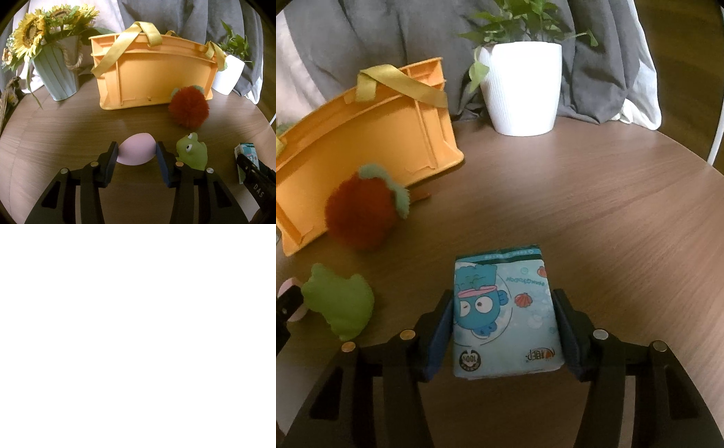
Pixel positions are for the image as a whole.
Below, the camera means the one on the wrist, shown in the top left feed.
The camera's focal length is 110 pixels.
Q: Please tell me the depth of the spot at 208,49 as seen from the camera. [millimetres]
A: Around 130 mm.
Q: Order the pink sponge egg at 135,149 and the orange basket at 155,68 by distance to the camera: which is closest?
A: The pink sponge egg.
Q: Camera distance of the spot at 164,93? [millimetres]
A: Around 209 mm.
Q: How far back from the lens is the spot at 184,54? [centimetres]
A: Around 14.5 cm.
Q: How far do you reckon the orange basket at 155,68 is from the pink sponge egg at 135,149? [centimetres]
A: Around 13.2 cm.
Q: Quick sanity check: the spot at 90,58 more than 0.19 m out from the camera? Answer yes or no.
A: Yes.
